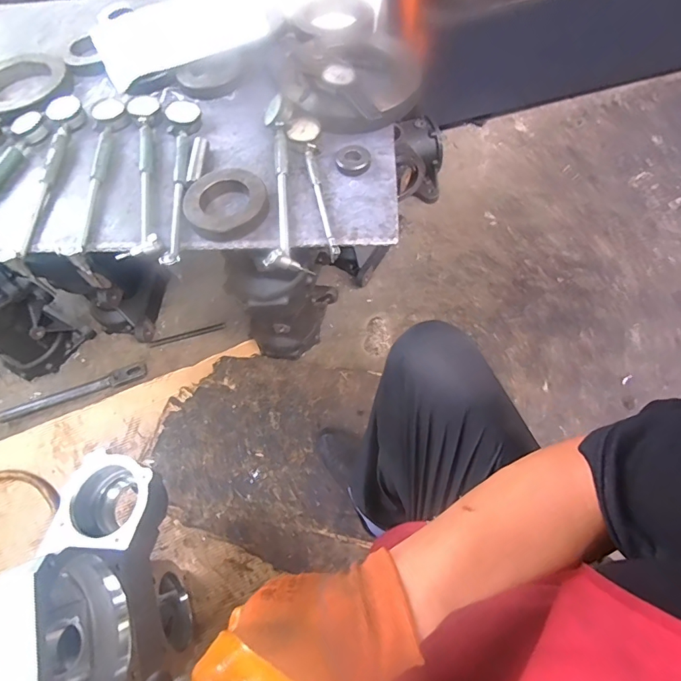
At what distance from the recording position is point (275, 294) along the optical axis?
0.787 metres

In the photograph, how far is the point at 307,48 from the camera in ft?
2.505

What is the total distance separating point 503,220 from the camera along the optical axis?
3.959ft

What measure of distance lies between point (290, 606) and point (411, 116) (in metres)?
1.266

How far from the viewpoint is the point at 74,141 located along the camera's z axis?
2.317 feet

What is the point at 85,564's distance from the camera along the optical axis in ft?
1.818

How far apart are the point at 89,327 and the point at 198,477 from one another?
464mm

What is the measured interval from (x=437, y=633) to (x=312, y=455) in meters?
0.540

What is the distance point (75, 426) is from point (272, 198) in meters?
0.733

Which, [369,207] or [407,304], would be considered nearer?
[369,207]

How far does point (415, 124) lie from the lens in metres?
1.170

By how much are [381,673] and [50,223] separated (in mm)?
697

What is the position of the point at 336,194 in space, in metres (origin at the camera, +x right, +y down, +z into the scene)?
(-0.005, -0.214, 0.628)

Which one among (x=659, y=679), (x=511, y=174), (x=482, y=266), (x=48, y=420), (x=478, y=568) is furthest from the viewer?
(x=511, y=174)

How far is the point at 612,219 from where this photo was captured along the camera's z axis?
1174 millimetres

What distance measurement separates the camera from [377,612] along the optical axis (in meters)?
0.257

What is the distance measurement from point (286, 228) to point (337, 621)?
466 millimetres

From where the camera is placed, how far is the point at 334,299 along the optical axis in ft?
3.569

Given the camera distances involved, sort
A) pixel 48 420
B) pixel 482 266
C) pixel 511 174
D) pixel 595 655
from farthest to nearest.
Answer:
pixel 511 174 > pixel 482 266 > pixel 48 420 > pixel 595 655

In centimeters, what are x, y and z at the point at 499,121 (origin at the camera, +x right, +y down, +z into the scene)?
(51.1, -70.3, 137.7)

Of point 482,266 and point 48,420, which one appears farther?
point 482,266

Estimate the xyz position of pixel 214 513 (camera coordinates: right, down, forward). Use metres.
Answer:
(-0.257, 0.355, 0.879)

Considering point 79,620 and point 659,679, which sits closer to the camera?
point 659,679
